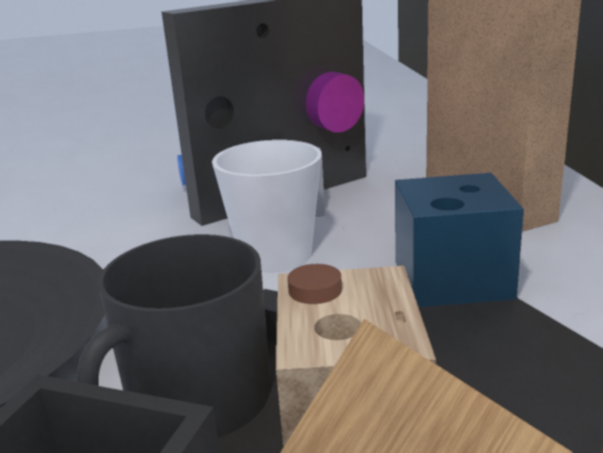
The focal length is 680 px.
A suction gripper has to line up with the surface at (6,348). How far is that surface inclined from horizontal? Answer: 0 deg
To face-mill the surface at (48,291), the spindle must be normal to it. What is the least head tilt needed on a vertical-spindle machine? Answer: 21 deg
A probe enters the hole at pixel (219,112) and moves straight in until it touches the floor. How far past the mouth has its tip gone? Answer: 0.011 m
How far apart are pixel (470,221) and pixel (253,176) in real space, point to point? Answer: 0.147 m
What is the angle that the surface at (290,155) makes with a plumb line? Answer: 9 deg
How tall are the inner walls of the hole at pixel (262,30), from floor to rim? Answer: 0.012 m
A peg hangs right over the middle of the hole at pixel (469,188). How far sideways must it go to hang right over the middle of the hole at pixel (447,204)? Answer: 0.031 m
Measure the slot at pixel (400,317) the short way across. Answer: 0.005 m
